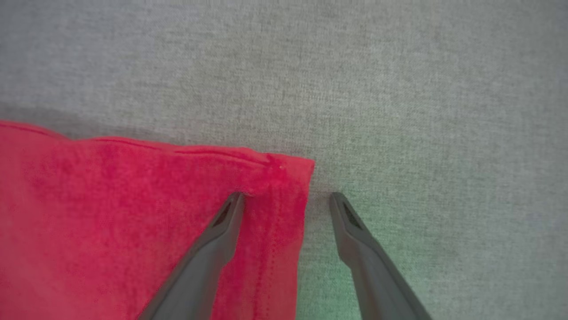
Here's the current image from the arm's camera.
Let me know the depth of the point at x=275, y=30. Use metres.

0.104m

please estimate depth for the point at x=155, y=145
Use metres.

0.093m

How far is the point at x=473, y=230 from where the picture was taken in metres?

0.102m

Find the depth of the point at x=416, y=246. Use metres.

0.101m

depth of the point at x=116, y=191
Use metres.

0.092m

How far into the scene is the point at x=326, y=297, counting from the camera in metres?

0.099m

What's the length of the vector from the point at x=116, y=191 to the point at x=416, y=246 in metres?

0.137m

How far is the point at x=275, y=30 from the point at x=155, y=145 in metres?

0.078m

